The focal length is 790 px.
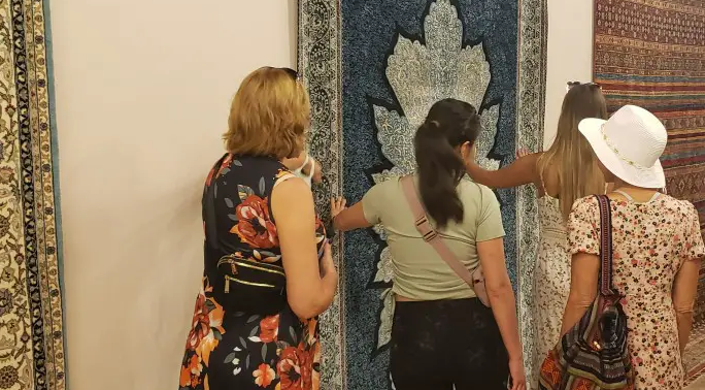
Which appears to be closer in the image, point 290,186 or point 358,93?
point 290,186

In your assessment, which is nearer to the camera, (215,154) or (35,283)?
(35,283)

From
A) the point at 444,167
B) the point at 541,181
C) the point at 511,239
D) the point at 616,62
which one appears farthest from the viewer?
the point at 616,62

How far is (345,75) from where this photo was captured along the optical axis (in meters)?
2.91

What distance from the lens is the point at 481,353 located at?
230 cm

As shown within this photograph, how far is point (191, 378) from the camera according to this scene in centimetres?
204

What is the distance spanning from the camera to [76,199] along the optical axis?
2209 mm

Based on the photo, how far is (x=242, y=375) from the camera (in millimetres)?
1967

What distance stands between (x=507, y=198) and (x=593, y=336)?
5.44 ft

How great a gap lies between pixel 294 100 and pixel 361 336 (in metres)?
1.42

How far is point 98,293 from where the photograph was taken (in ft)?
7.51

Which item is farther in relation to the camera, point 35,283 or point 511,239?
point 511,239

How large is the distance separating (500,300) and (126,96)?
4.07 feet

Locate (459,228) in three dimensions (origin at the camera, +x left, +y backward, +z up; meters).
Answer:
(-0.31, -2.27, -0.10)

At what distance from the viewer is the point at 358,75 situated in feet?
9.71

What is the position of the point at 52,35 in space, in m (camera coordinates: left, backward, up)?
(0.80, -2.11, 0.43)

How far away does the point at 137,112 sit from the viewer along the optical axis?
7.68ft

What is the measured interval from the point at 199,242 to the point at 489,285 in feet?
3.09

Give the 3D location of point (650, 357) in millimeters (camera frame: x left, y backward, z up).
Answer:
(-835, -2210, -454)

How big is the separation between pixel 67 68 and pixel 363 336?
5.08ft

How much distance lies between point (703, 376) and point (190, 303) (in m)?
3.27

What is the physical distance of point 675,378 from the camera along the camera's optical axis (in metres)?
2.26

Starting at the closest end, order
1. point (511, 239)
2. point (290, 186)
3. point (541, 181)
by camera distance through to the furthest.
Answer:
1. point (290, 186)
2. point (541, 181)
3. point (511, 239)
